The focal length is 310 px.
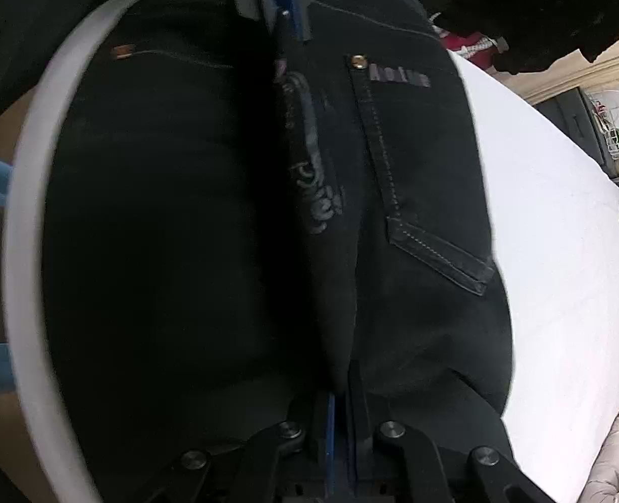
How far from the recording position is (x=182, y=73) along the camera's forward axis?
156 mm

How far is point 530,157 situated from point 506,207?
0.482 feet

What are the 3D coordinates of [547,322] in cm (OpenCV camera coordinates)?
(32.0, 8.8, 31.8)

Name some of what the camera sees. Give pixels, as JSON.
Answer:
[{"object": "dark pants", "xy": [183, 240]}]

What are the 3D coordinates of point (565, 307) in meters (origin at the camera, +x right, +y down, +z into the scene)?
(0.395, 0.076, 0.351)

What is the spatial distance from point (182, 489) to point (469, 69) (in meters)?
0.477

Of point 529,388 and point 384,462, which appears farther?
point 529,388

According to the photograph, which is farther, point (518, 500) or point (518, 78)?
point (518, 78)

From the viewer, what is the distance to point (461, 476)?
0.054m

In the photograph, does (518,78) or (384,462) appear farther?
(518,78)

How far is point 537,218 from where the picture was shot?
13.07 inches

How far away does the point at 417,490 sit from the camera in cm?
4.8

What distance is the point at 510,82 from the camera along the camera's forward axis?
3.739 ft

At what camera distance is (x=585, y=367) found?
388 millimetres

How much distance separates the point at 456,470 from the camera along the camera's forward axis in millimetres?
57

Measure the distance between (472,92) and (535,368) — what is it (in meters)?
0.362

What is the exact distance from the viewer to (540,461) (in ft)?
0.990

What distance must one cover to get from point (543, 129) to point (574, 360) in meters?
0.418
